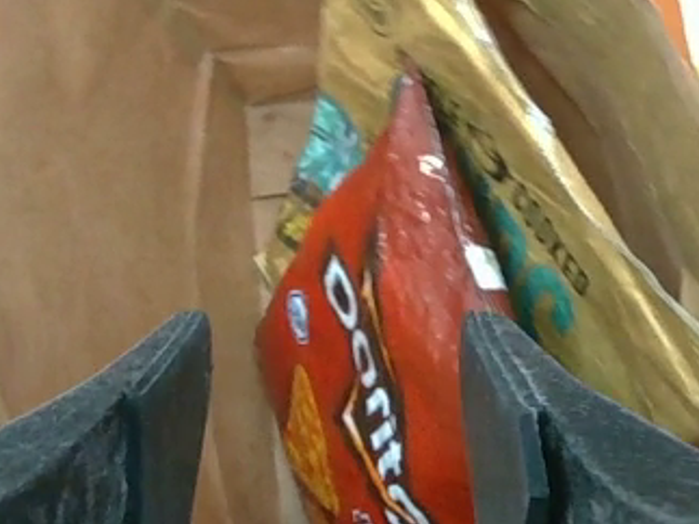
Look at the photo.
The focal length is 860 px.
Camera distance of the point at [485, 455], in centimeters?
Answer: 11.9 cm
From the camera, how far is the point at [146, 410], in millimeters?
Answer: 103 mm
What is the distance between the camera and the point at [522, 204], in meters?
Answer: 0.257 m
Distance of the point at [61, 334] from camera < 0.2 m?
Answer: no
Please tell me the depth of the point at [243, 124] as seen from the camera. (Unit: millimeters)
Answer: 510 mm
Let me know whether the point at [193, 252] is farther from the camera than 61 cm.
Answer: no
